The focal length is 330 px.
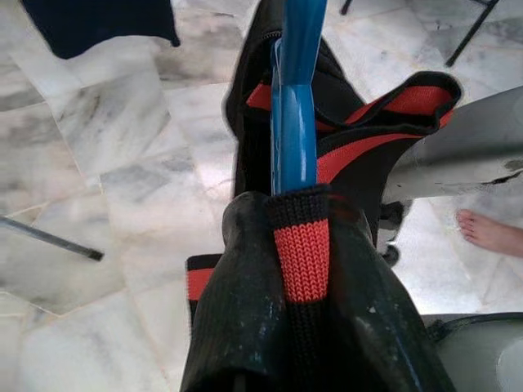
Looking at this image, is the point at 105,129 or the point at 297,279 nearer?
the point at 297,279

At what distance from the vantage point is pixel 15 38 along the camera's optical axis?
1.09 meters

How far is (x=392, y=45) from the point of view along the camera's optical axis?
1180 mm

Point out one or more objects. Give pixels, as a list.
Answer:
- blue hanger (294, 122)

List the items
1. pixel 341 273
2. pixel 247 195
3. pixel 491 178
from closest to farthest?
1. pixel 341 273
2. pixel 247 195
3. pixel 491 178

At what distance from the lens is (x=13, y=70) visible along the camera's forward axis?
1053 millimetres

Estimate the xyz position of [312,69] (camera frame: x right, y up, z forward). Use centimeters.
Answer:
(1.1, 3.0, 7.7)

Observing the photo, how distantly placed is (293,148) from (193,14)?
1294mm

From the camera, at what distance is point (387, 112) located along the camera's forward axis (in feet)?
0.38

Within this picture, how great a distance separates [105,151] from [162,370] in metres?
0.62

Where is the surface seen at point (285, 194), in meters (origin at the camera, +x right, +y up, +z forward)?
(0.004, 0.000, 0.064)

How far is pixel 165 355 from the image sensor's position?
31.37 inches

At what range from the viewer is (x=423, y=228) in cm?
94.4

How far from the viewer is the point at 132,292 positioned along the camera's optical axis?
843 millimetres

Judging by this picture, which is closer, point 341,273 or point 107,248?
point 341,273

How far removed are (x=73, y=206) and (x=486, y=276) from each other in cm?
116.6

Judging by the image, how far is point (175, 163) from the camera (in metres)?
0.97

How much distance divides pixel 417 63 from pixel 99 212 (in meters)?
1.15
